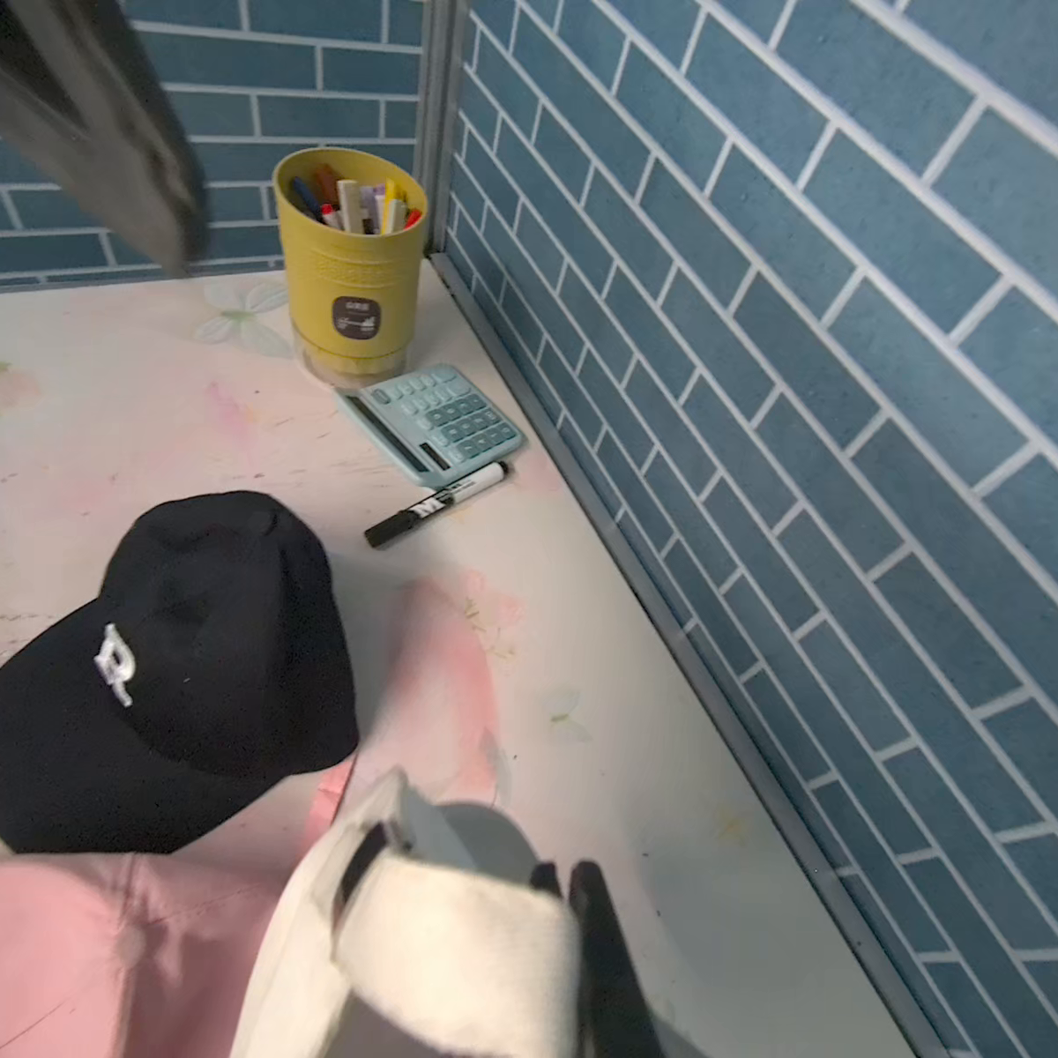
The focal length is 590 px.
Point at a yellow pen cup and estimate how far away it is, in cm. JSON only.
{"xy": [349, 264], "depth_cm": 47.3}
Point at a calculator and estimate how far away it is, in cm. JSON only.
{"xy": [433, 420], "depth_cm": 56.6}
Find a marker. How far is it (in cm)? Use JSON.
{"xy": [439, 504], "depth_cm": 53.1}
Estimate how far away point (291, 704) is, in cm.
35.8
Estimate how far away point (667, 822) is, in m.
0.459
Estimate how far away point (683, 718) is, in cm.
50.9
